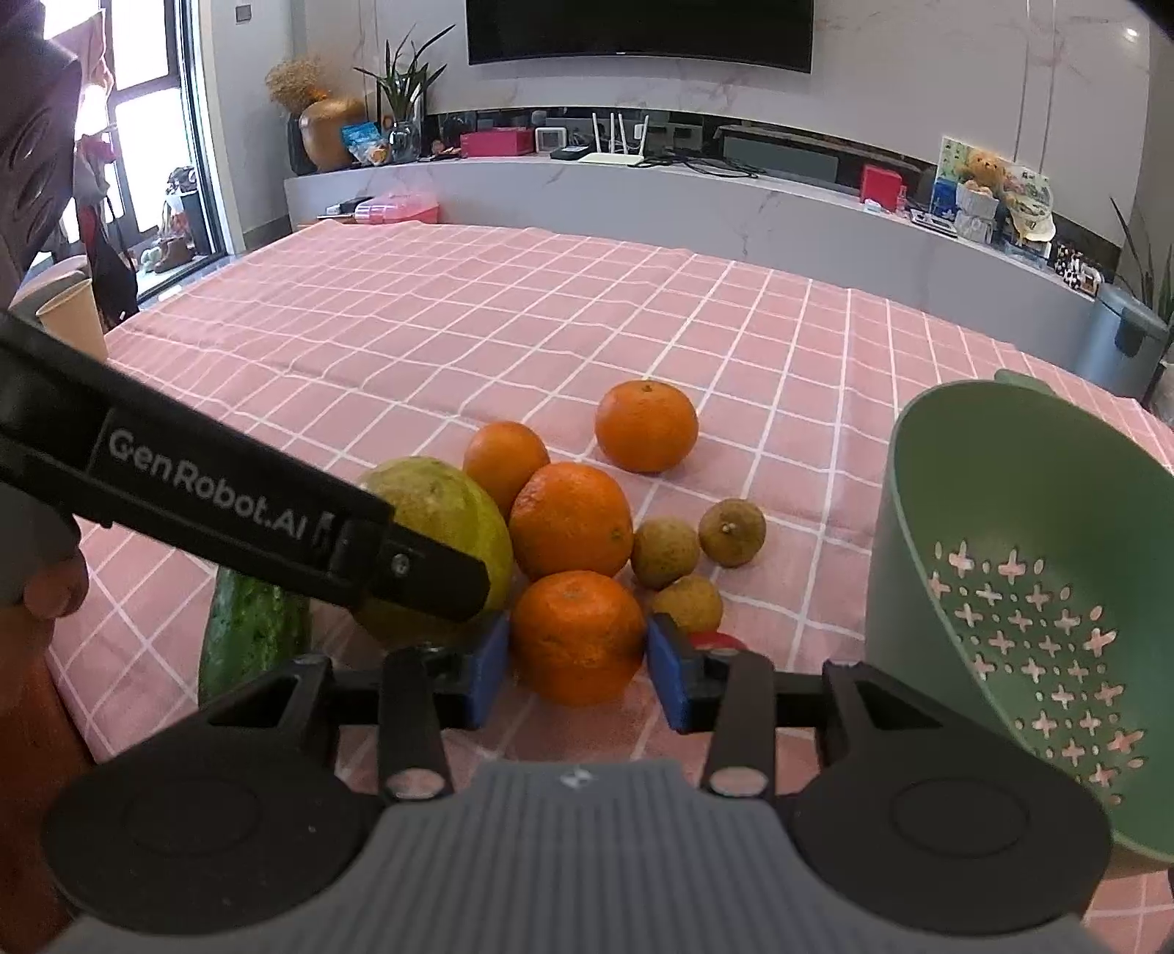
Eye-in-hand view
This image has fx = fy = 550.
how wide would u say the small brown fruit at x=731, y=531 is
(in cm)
2.7 centimetres
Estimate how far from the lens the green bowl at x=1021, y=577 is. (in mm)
194 millimetres
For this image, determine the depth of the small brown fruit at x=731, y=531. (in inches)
7.9 inches
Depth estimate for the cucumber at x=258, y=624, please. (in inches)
6.0 inches
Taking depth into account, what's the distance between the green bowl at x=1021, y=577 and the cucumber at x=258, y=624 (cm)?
31.3 centimetres
